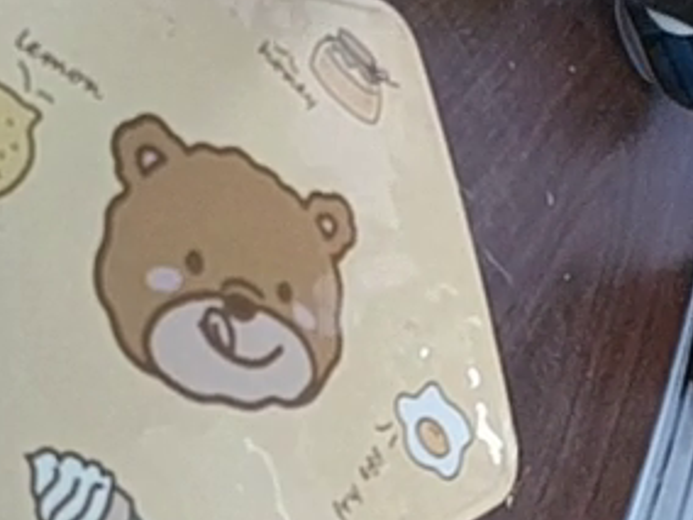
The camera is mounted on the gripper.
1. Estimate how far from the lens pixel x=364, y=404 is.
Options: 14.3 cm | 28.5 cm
14.3 cm
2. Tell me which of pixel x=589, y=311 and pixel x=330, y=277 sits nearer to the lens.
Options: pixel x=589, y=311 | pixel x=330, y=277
pixel x=330, y=277
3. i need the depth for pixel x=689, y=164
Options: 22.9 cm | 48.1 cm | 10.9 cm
48.1 cm
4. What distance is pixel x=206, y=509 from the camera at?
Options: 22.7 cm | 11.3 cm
11.3 cm
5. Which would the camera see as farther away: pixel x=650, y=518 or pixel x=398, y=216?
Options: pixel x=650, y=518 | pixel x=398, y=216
pixel x=650, y=518
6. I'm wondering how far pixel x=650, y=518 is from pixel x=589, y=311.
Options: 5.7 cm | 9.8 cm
9.8 cm
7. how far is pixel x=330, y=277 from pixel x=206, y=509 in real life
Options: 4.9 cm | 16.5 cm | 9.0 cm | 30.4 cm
4.9 cm
